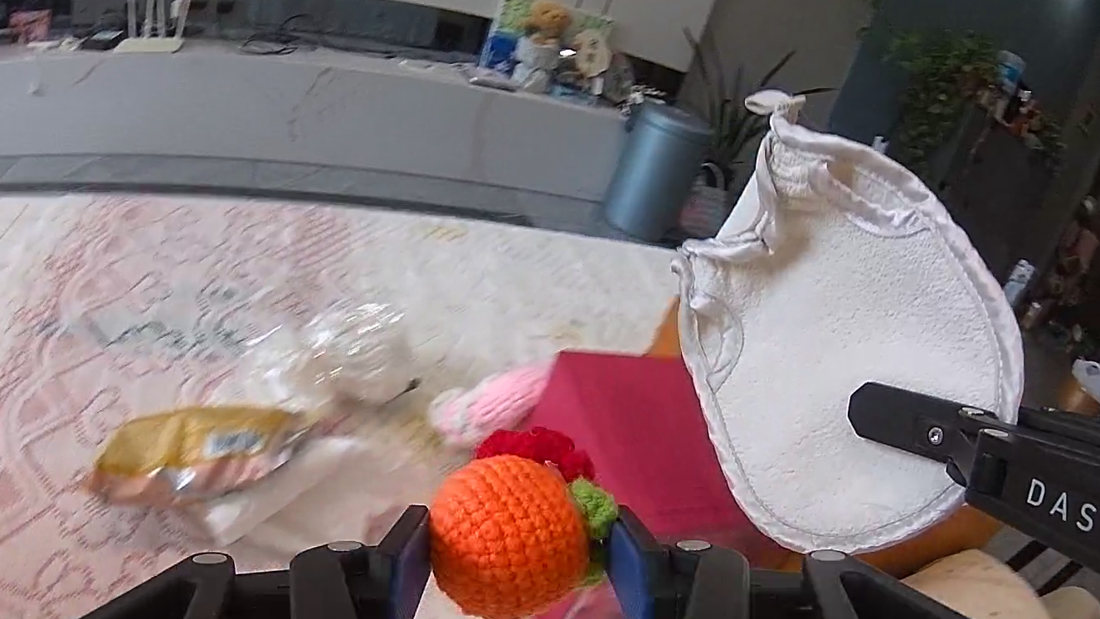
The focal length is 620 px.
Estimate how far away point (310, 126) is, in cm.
152.1
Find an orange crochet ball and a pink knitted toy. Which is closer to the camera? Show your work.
Orange crochet ball: at (510, 547), depth: about 12.3 cm
Pink knitted toy: at (464, 416), depth: about 34.4 cm
Comparison: 12.3 < 34.4
Answer: orange crochet ball
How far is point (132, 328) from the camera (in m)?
0.386
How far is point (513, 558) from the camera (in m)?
0.123
